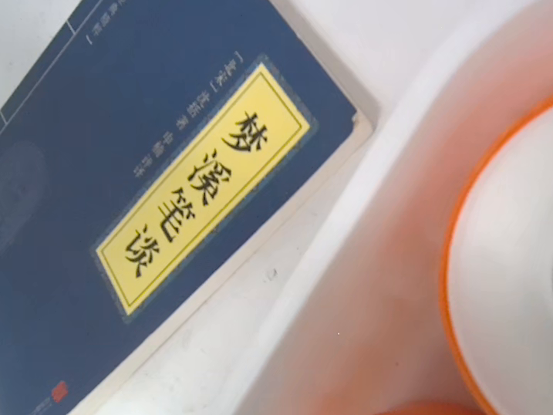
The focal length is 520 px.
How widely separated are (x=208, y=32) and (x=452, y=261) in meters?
0.134

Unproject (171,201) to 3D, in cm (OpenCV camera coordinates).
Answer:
(-3.7, -0.1, 19.2)

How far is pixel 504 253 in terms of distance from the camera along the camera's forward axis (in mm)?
95

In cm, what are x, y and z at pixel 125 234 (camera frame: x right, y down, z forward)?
(-5.6, 1.0, 19.9)

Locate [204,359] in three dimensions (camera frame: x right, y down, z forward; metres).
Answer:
(-0.025, 0.052, 0.185)

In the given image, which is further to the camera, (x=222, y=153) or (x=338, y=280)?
(x=222, y=153)

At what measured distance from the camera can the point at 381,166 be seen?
0.098 meters

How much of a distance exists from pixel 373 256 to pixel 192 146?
0.101m

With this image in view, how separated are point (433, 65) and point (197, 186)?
0.352 feet

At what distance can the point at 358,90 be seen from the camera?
177 mm

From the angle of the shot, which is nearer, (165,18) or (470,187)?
(470,187)

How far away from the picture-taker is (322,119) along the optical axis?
0.170 m

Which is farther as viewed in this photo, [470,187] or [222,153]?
[222,153]

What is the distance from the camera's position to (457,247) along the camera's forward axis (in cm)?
9.8

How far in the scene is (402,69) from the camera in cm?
17.1

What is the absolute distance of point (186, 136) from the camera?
0.195 m

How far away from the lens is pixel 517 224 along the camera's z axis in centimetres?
9.5

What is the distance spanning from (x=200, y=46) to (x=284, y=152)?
53 millimetres

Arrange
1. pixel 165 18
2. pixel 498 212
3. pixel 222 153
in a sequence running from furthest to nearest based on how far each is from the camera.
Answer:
pixel 165 18
pixel 222 153
pixel 498 212

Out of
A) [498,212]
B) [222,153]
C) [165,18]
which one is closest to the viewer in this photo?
[498,212]

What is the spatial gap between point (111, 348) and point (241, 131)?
8.8 cm

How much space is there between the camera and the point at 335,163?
0.172 metres

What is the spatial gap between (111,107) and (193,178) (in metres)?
0.051
